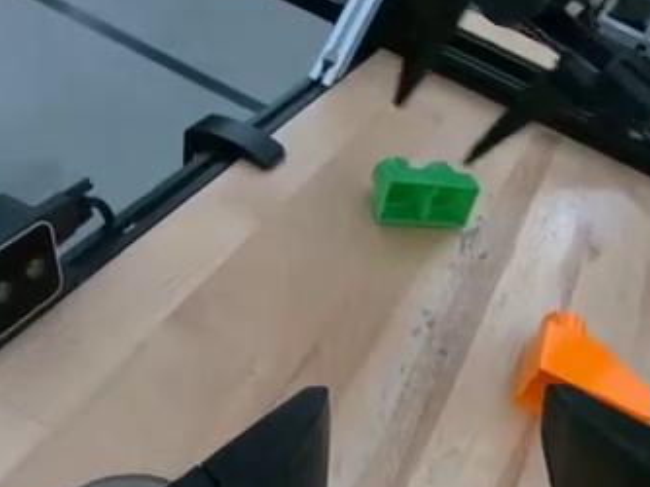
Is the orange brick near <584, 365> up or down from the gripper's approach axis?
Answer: down
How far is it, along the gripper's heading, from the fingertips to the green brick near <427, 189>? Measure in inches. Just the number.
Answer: 12.0
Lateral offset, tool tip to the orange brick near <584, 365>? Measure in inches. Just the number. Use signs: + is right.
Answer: 3.8
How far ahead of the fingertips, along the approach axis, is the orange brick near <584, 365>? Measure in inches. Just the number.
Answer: 7.7
